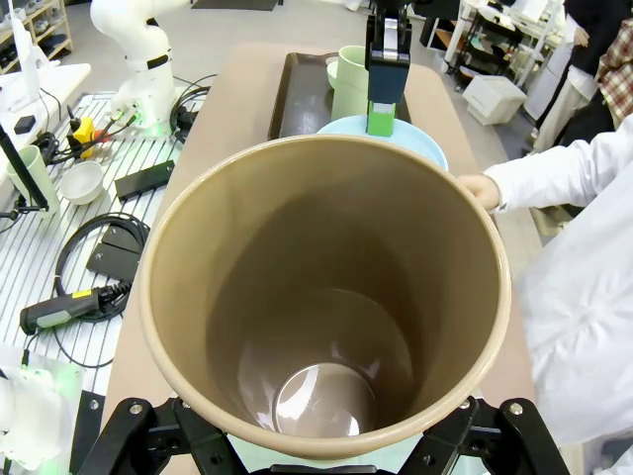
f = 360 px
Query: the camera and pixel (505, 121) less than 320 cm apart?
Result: Yep
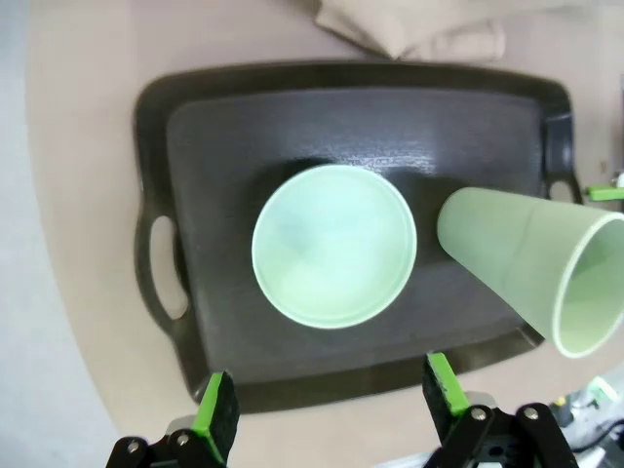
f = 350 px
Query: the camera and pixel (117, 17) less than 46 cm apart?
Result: Yep
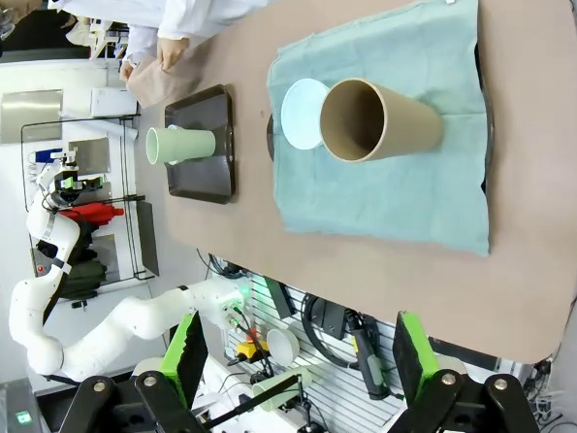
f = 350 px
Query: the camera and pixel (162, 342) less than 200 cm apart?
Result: Nope
